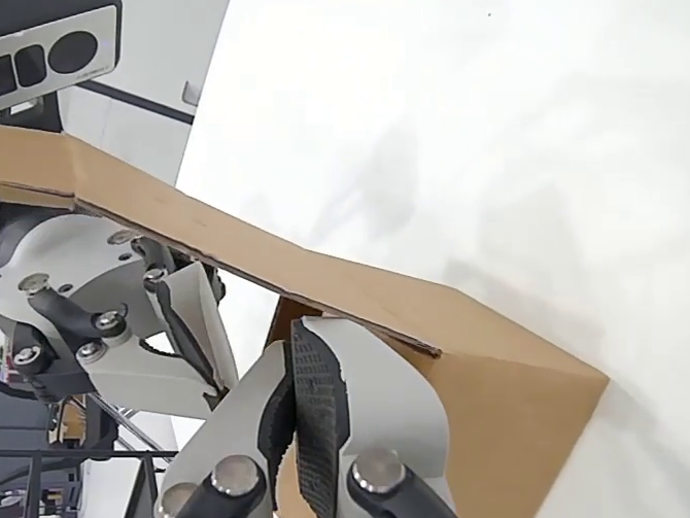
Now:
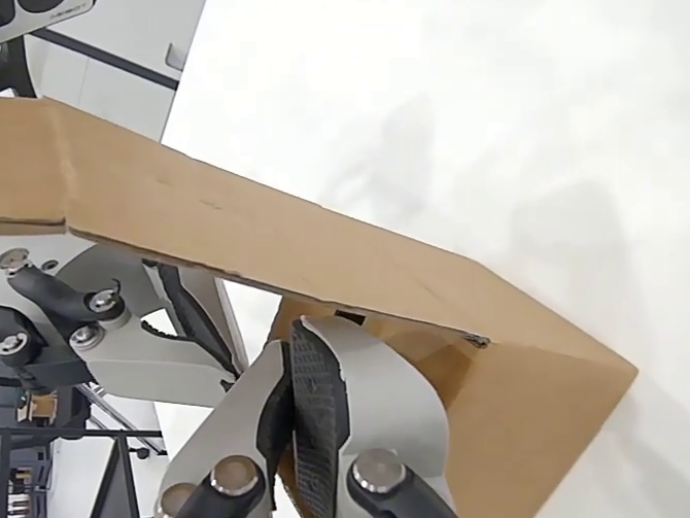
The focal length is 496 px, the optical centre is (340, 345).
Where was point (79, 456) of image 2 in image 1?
[108, 477]
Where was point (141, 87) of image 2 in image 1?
[159, 122]
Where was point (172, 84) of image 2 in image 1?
[188, 119]
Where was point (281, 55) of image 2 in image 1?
[284, 96]
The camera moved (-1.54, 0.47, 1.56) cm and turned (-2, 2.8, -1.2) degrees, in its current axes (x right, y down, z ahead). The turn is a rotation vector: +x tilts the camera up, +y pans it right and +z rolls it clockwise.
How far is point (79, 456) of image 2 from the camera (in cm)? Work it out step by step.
Same point in image 1: (108, 477)
Lens distortion: small
Corrected for the turn = (108, 477) rotated by (2, -2.8, 1.2) degrees = (77, 456)
Shift in x = 77 - 79 = -2 px, too small to triangulate
Depth by eye ≈ 313.1 cm
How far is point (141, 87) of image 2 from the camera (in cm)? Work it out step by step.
Same point in image 1: (159, 122)
Lens distortion: small
Corrected for the turn = (159, 122) rotated by (2, -2.8, 1.2) degrees = (133, 92)
Shift in x = 133 - 141 = -8 px, too small to triangulate
Depth by eye ≈ 76.0 cm
